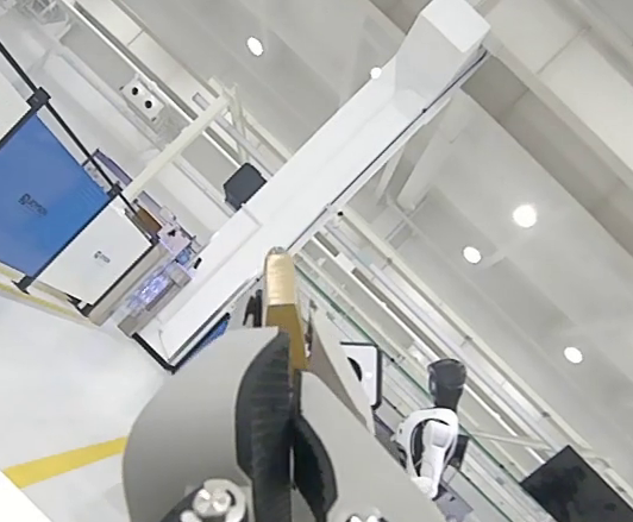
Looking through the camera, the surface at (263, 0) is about 5.49 m away.
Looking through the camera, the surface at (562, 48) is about 3.95 m away.
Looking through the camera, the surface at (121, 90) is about 6.23 m away.
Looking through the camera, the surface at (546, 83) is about 3.90 m away.
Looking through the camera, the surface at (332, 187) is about 4.18 m away.
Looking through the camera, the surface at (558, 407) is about 6.00 m away.
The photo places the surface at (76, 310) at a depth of 5.08 m.
